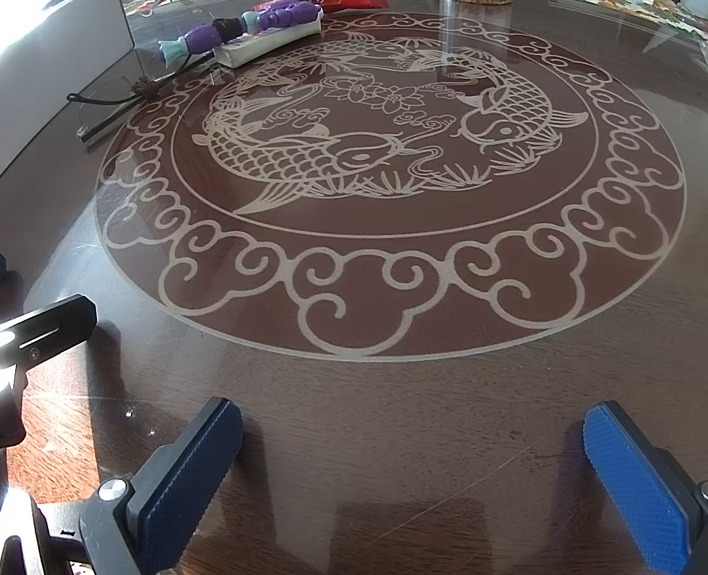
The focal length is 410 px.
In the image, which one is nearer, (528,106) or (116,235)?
(116,235)

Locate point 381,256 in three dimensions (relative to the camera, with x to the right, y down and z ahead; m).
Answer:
(0.010, -0.011, 0.148)

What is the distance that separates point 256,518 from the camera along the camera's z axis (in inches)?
3.99

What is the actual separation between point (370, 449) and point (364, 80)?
0.701ft

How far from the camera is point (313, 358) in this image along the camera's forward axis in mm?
129

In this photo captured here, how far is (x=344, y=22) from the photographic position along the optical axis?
30.8 cm

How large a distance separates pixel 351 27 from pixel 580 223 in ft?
0.87

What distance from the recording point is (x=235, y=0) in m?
0.43

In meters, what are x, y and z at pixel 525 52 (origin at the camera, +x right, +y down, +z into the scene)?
(0.124, -0.180, 0.249)

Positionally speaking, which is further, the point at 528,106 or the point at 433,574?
the point at 528,106

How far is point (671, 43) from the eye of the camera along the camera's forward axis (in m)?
0.29

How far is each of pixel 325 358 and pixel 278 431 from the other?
28mm

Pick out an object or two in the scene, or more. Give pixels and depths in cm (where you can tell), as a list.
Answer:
- carp emblem (389, 177): 17.4 cm
- white flat box (265, 43): 26.2 cm
- grey flat panel (95, 11)

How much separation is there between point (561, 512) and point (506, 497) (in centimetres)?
1.7

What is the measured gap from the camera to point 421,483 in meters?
0.10

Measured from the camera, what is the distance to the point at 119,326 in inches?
5.70

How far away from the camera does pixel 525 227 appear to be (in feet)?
0.49

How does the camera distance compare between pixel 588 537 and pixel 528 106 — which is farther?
pixel 528 106
